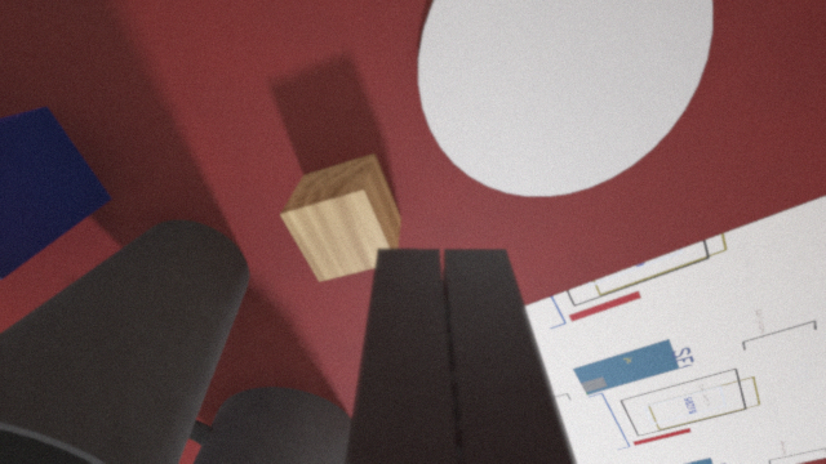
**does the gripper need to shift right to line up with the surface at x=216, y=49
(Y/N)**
N.

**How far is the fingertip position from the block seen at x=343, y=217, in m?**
About 0.057m.

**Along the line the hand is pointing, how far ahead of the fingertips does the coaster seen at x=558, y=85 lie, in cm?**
About 7.1cm.

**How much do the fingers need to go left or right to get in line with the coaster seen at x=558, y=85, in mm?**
43mm right.

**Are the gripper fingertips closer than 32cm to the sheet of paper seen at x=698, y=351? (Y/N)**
Y.

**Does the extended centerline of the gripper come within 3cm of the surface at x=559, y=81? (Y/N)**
N.

